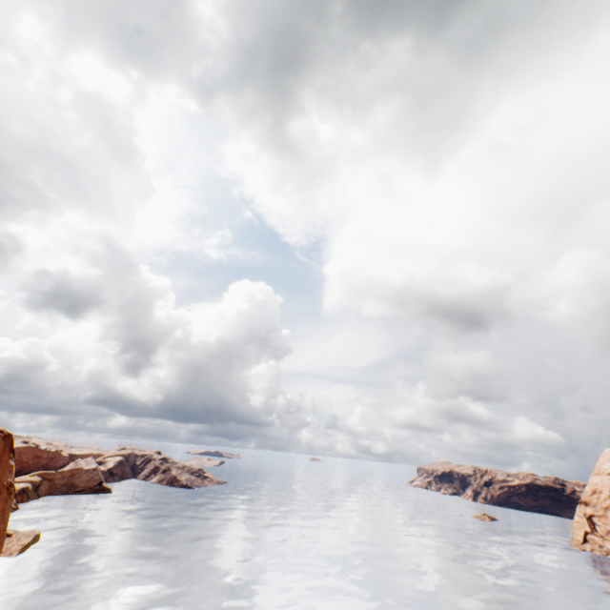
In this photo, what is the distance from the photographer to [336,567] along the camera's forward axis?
2195 inches

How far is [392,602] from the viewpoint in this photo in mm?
45000

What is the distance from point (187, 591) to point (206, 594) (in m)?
2.78

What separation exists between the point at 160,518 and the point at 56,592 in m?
38.7

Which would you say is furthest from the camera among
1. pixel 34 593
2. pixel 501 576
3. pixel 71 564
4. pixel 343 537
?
pixel 343 537

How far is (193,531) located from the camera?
2692 inches

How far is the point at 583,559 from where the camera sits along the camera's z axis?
7356 cm

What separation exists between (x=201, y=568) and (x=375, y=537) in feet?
150

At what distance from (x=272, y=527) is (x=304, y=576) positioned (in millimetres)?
28640

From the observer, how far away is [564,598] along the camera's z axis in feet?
170

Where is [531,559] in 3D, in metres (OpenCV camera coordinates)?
(52.46, 58.87, 70.69)

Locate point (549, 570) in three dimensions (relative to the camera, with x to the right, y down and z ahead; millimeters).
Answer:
(51550, 55972, 64312)

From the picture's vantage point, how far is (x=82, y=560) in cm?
4922

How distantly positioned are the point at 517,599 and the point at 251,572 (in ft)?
143

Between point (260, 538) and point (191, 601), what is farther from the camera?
point (260, 538)

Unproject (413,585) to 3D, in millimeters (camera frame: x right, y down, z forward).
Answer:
(18167, 47137, 51219)

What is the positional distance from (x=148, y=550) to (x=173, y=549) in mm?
4440

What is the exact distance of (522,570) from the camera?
6297cm

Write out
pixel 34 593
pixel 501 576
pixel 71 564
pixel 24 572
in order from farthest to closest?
pixel 501 576
pixel 71 564
pixel 24 572
pixel 34 593

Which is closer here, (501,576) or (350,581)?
(350,581)

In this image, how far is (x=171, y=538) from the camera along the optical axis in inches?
2457

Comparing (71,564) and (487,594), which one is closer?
(71,564)

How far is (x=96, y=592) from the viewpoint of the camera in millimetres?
40625
